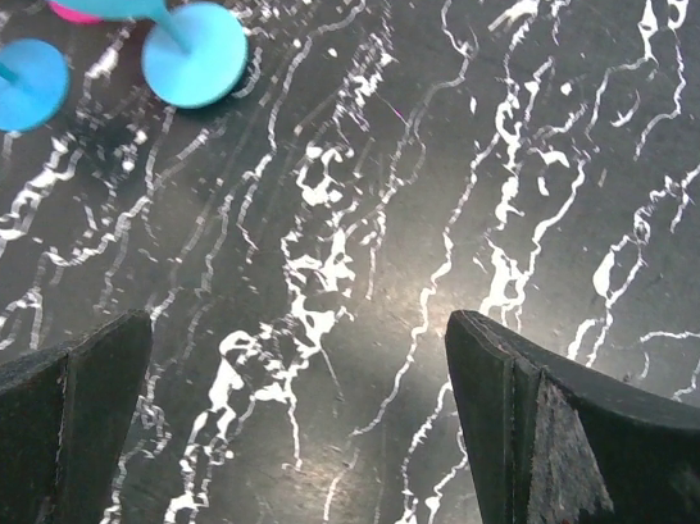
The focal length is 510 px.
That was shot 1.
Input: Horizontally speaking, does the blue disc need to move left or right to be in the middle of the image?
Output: right
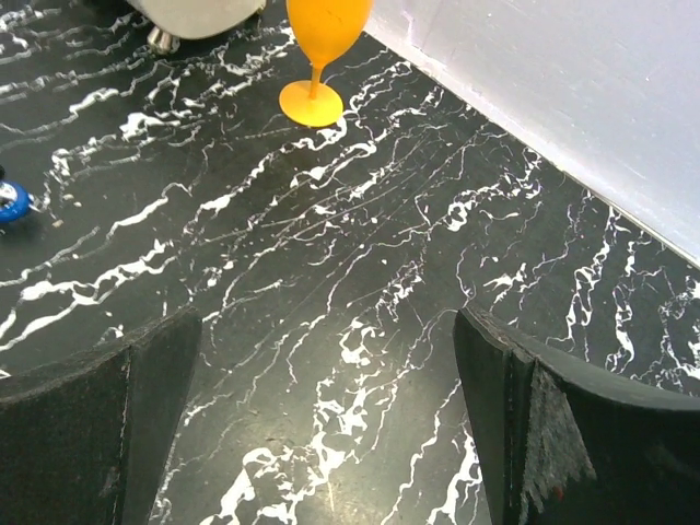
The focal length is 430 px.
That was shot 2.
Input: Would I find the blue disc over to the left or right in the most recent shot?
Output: left
